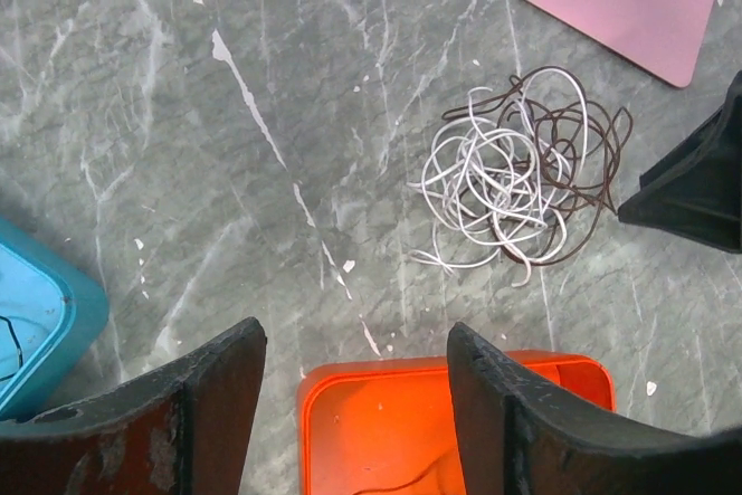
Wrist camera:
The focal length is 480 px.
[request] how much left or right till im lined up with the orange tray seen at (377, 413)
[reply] 0.8 cm to the right.
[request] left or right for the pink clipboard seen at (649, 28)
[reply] Right.
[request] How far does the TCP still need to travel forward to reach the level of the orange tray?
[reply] Approx. 4.3 cm.
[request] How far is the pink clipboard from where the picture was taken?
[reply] Approx. 38.6 cm.
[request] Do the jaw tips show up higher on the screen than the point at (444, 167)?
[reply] No.
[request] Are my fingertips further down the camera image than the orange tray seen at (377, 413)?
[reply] No.
